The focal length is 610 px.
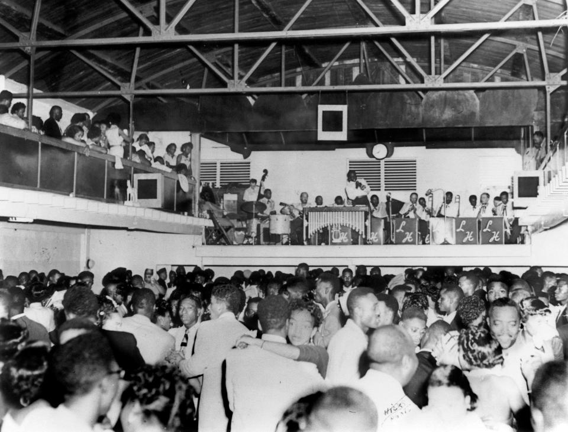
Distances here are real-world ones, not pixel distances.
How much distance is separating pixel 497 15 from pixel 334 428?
38.7 ft

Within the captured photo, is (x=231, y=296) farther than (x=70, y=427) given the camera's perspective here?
Yes

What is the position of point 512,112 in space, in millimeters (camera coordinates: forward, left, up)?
(12461, -4656, 2108)

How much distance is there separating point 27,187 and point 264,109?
20.0ft

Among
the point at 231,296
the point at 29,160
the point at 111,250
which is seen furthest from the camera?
the point at 111,250

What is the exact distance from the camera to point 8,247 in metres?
13.3

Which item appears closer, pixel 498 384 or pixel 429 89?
pixel 498 384

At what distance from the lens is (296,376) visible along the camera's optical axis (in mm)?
3568

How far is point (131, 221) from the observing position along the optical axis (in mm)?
11094

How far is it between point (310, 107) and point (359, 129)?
3.76 ft

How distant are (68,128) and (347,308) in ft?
22.3

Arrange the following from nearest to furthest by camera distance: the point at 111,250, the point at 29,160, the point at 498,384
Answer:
the point at 498,384 < the point at 29,160 < the point at 111,250

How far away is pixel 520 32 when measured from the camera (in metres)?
12.9

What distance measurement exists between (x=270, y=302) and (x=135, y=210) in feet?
24.6

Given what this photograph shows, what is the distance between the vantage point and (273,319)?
13.2 feet

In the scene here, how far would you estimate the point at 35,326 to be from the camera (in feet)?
15.4

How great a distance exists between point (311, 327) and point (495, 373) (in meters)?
1.27

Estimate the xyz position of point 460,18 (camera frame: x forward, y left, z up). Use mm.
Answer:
(12906, -3722, 4172)

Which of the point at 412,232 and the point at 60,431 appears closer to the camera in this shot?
the point at 60,431

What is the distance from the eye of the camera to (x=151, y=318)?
208 inches

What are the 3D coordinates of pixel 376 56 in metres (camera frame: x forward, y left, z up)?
(16.19, -2.44, 4.23)

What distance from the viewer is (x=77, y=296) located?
14.5ft

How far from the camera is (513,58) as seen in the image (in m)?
14.8
